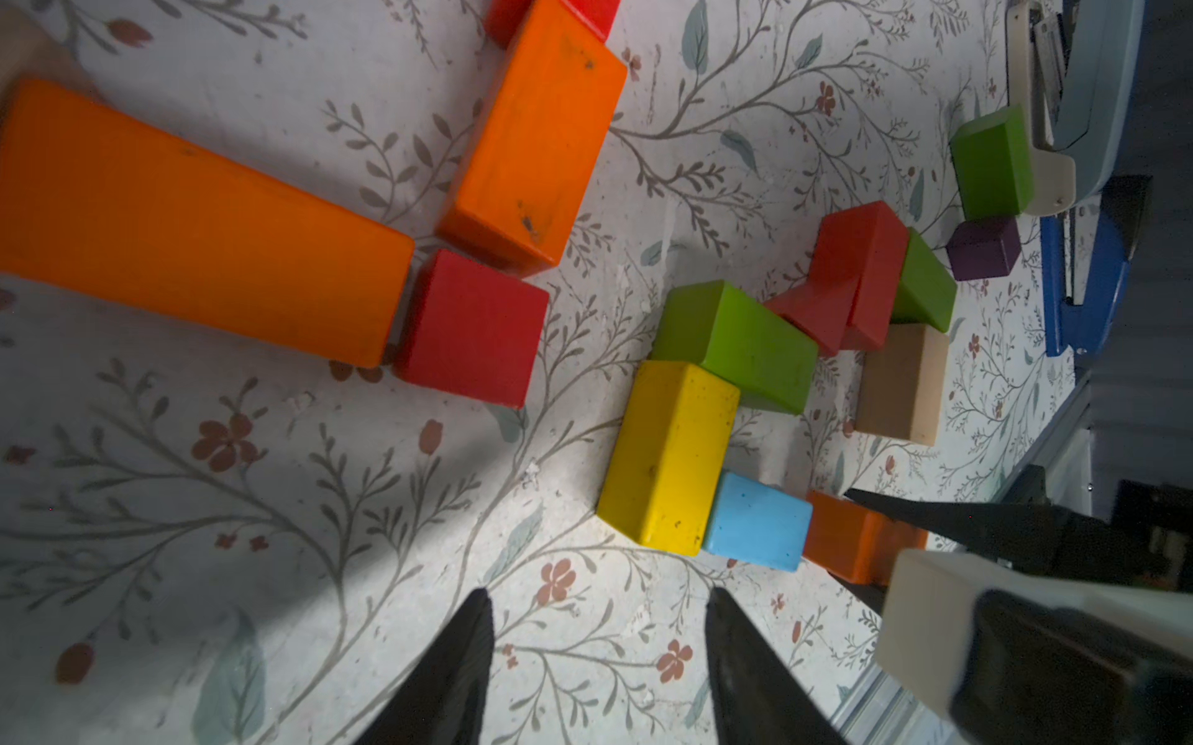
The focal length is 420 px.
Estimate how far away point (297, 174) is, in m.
0.10
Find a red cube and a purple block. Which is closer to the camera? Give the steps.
Red cube: pixel (475, 329), depth ≈ 10.1 cm
Purple block: pixel (984, 249), depth ≈ 27.8 cm
Comparison: 10.1 < 27.8
Closer: red cube
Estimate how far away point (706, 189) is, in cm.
17.6
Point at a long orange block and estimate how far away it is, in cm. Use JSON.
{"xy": [194, 220], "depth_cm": 7.5}
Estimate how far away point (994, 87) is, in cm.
32.2
